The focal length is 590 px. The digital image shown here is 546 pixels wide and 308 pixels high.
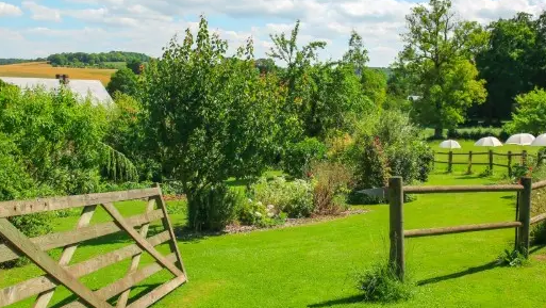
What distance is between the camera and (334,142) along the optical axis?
26.0 meters

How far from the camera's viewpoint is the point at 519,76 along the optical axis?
6787cm

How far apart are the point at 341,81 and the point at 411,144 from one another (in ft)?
36.3

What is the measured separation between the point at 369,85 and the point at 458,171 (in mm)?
43172

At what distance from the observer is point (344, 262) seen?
9960 millimetres

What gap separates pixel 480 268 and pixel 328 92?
24012mm

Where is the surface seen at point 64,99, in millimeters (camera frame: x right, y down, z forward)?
(-7628, -1997, 22365)

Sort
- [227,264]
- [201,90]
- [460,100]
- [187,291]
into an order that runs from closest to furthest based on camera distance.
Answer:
[187,291] < [227,264] < [201,90] < [460,100]

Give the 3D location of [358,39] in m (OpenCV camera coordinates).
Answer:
(9.43, -12.61, 64.78)

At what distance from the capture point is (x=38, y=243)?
556 centimetres

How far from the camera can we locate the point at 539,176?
1275cm

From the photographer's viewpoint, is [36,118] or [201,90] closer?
[201,90]

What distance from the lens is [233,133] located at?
1493 cm

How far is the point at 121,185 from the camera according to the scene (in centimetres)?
2664

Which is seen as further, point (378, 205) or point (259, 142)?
point (378, 205)

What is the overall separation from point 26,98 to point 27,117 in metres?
2.25

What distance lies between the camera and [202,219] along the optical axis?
15.0m

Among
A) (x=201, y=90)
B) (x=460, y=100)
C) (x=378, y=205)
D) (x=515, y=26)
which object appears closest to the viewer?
(x=201, y=90)

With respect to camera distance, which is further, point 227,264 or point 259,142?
point 259,142

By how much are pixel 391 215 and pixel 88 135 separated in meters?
17.8

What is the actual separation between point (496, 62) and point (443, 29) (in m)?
16.4

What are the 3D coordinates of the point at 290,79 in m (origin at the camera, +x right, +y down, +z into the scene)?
(0.98, -4.20, 33.29)

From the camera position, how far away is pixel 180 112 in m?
14.5
